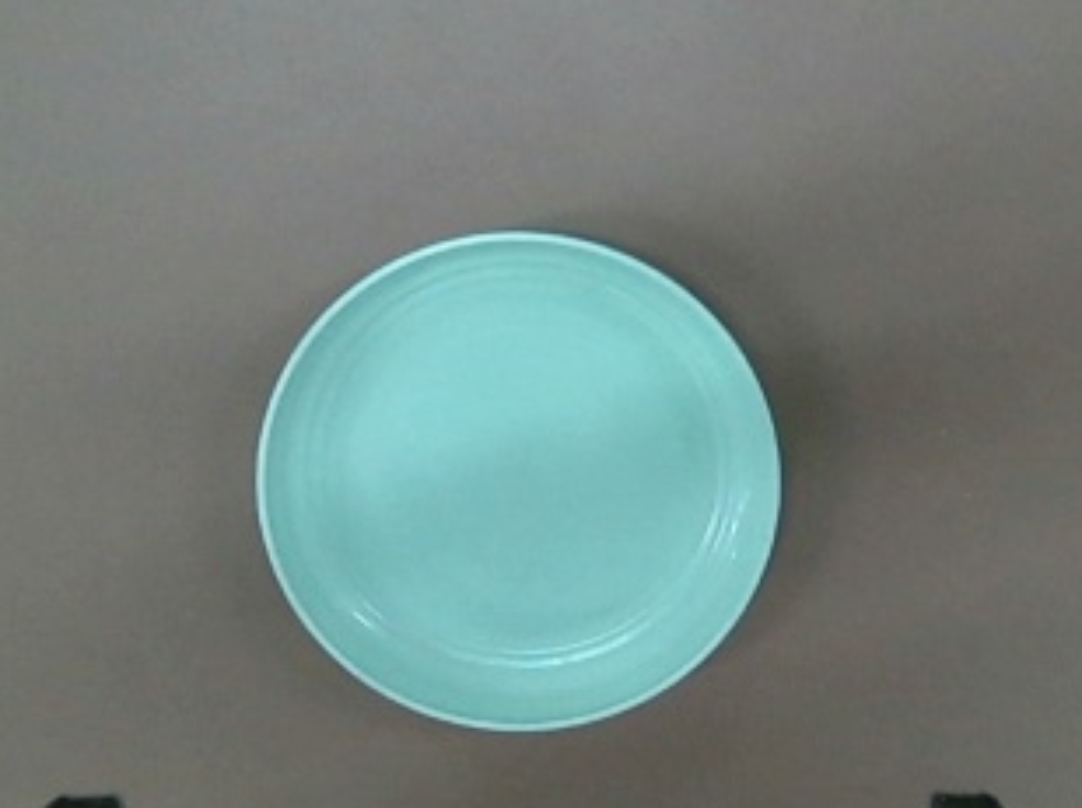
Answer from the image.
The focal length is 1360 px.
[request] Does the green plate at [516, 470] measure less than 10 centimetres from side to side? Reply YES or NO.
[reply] NO
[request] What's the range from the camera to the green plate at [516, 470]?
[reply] ~53.5 centimetres
